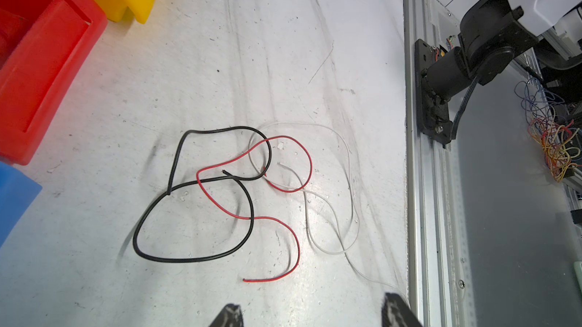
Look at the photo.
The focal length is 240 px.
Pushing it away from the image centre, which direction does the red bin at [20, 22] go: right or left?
Left.
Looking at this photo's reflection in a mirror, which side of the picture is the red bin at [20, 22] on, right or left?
Right.
